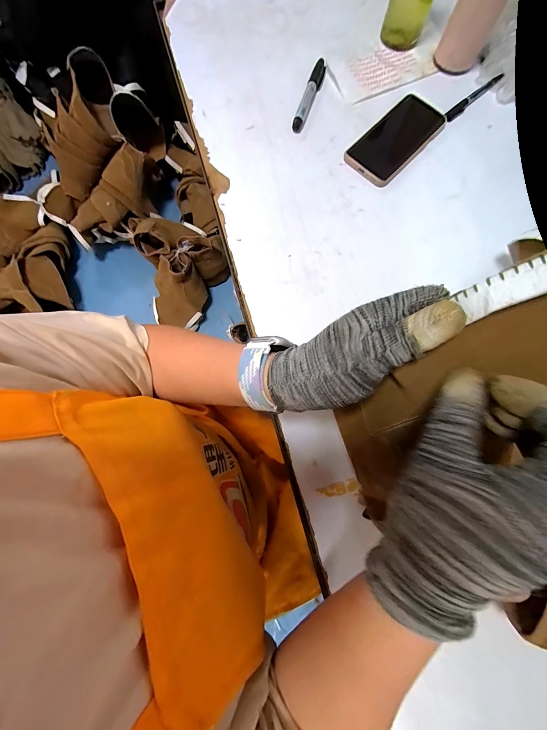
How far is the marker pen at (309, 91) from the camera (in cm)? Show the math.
Opposite edges: (324, 59), (294, 133)
Actual size across the line of sight ~ 12.4 cm
Size in the image = sqrt((324 - 294)**2 + (133 - 59)**2) = 80 px
Focal length ~ 290 px
Distance from the camera = focal length * actual size / size in the image = 290 * 12.4 / 80 = 45.0 cm
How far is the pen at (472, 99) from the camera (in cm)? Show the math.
Opposite edges: (446, 119), (503, 73)
Actual size across the line of sight ~ 11.7 cm
Size in the image = sqrt((503 - 446)**2 + (119 - 73)**2) = 73 px
Distance from the camera = focal length * actual size / size in the image = 290 * 11.7 / 73 = 46.5 cm
